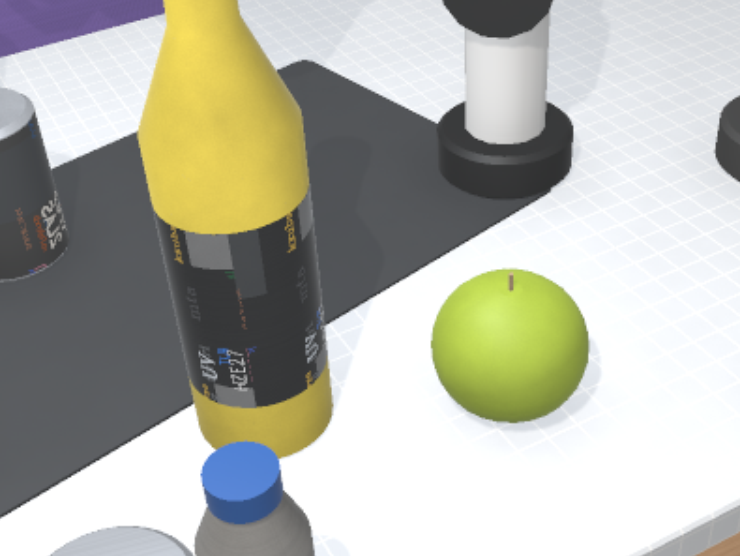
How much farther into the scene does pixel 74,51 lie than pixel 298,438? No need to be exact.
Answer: approximately 41 cm
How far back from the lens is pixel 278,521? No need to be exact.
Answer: approximately 43 cm
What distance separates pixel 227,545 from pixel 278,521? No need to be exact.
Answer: approximately 2 cm
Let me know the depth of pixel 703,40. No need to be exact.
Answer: approximately 95 cm
